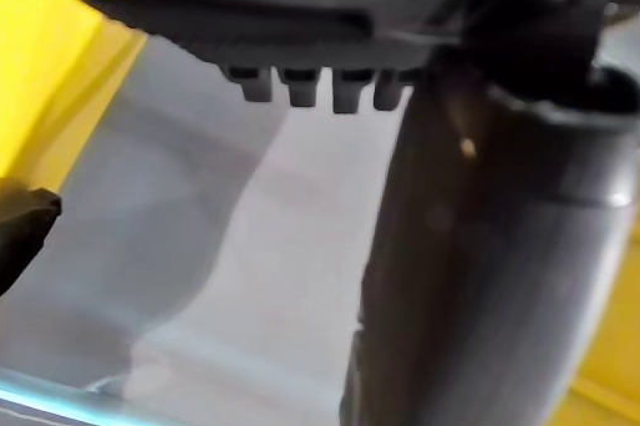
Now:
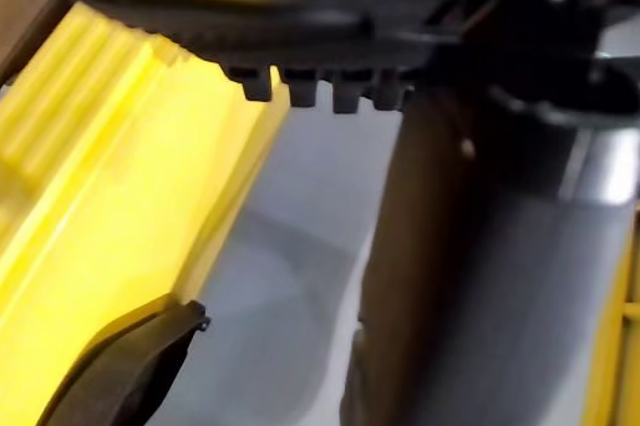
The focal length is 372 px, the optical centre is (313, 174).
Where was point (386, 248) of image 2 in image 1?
on the gripper
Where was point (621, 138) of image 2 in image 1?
on the gripper
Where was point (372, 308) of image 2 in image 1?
on the gripper
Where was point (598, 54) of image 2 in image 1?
on the gripper
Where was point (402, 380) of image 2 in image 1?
on the gripper
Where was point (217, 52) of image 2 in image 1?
on the gripper
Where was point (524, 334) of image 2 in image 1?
on the gripper
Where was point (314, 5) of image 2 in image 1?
on the gripper
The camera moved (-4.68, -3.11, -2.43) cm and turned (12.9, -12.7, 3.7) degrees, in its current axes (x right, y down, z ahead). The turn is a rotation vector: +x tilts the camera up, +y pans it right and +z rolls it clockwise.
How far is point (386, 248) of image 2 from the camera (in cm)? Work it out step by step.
Same point in image 1: it moves with the camera, so can't triangulate
Depth ≈ 6.5 cm
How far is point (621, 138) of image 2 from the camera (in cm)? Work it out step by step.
Same point in image 1: it moves with the camera, so can't triangulate
Depth ≈ 4.2 cm
